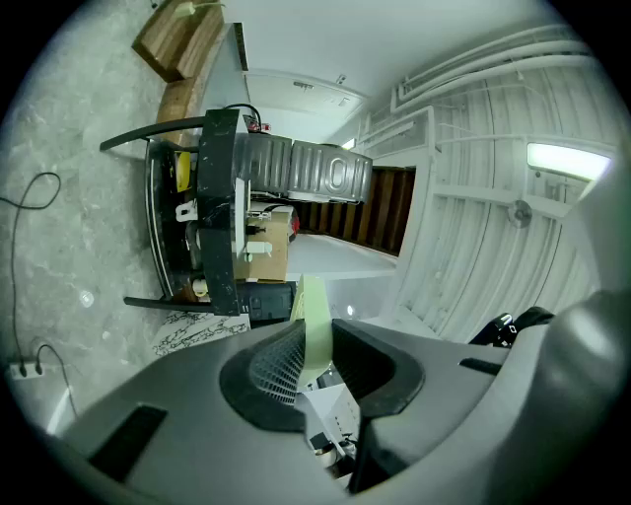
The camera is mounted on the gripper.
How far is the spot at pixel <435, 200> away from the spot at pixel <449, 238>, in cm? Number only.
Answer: 49.0
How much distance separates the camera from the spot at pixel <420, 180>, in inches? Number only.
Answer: 61.5
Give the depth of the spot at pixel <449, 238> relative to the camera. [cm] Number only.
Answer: 145.5
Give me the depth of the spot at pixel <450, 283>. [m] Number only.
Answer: 1.427
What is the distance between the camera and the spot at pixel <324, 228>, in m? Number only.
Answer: 3.079
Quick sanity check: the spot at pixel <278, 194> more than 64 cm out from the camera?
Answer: yes
